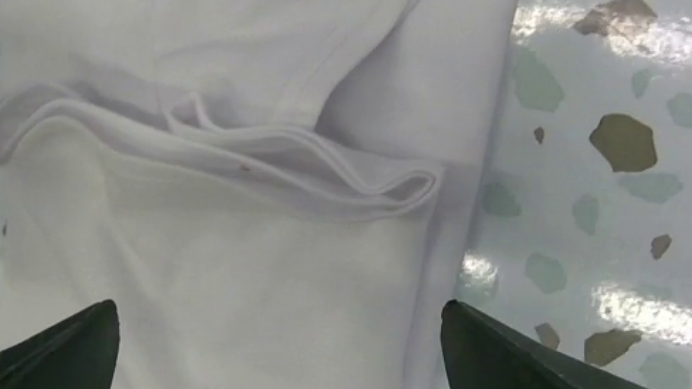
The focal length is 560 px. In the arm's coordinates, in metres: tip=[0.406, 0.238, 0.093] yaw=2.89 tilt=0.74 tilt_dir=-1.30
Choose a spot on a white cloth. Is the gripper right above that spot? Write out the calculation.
White cloth: at (261, 249)
Spot straight below the gripper: (364, 245)
Error right in the picture ≈ -0.045 m
Error up in the picture ≈ -0.006 m
Picture right, in the arm's axes = (cos(yaw), sin(yaw)) = (cos(2.89), sin(2.89)) = (-0.969, 0.249)
Picture up, in the arm's axes = (-sin(yaw), cos(yaw)) = (-0.249, -0.969)
Move = error right × picture right + error up × picture up = -0.045 × (-0.969, 0.249) + (-0.006) × (-0.249, -0.969) = (0.045, -0.005) m
Goal = tip + move = (0.406, 0.238) + (0.045, -0.005) = (0.451, 0.233) m
Distance to move = √(0.045² + (-0.005)²) = 0.045 m
Lined up (within 0.02 m)? 0.045 ≥ 0.02, so no
